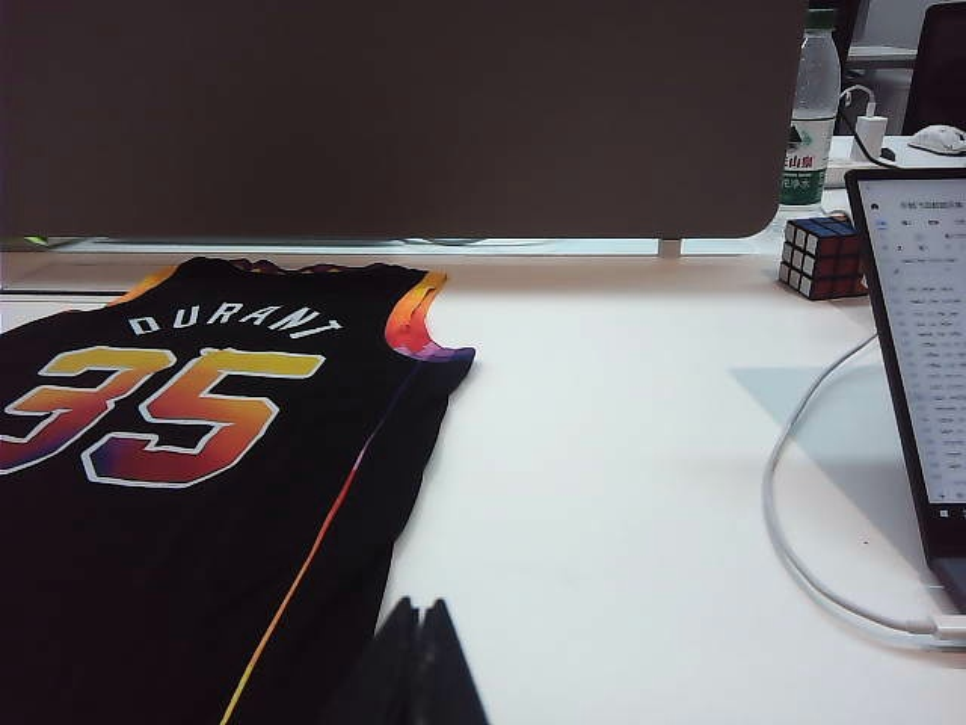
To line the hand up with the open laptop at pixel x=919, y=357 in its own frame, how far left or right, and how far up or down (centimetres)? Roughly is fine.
22 to the right and 10 down
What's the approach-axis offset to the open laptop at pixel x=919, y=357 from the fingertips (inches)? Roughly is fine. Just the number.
9
